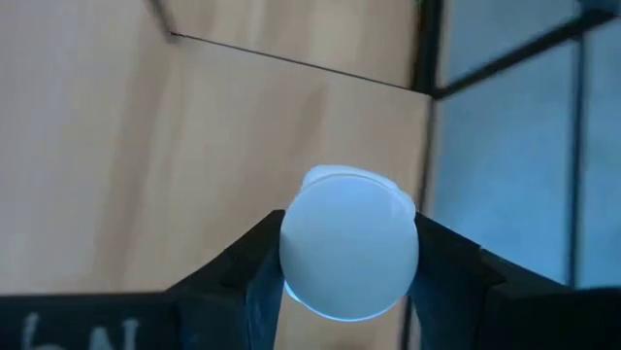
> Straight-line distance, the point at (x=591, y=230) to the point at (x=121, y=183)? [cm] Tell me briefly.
The distance of the point at (x=591, y=230) from the point at (x=121, y=183) is about 133.4 cm.
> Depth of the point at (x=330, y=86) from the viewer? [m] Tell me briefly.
The z-distance from the camera to the point at (x=330, y=86) is 0.238 m.
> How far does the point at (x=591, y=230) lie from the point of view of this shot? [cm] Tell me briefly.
From where the picture was taken, the point at (x=591, y=230) is about 101.4 cm away.
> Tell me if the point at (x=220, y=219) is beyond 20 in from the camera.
no
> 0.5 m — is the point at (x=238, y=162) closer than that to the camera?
yes
